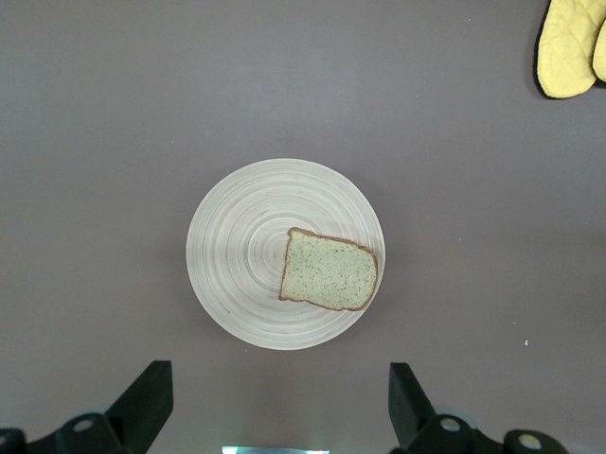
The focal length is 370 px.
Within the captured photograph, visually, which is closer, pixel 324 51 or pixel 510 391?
pixel 324 51

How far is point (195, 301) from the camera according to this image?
60.2 cm

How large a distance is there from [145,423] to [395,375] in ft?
0.30

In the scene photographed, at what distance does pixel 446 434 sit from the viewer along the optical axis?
0.10m

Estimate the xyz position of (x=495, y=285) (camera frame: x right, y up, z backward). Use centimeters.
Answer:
(31.4, -9.0, -60.4)

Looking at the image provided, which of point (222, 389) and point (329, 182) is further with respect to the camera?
point (222, 389)

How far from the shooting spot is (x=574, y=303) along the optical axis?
612mm

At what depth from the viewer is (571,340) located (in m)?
0.63

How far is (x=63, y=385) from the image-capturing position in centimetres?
62.4

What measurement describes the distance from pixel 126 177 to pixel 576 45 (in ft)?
2.29

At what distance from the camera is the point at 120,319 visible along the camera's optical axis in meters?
0.60

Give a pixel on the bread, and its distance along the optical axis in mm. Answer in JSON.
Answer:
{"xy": [329, 270], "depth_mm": 549}

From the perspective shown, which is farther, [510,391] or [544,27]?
[510,391]

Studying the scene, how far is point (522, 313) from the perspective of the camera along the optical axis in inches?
24.18

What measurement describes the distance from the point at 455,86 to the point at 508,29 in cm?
10.7

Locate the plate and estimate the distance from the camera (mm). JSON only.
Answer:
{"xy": [240, 254], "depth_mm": 571}

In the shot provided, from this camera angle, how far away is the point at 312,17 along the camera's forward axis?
0.52 metres

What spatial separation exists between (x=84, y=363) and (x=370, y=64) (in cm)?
66.9

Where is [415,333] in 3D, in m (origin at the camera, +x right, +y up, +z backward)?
(0.185, -0.173, -0.618)
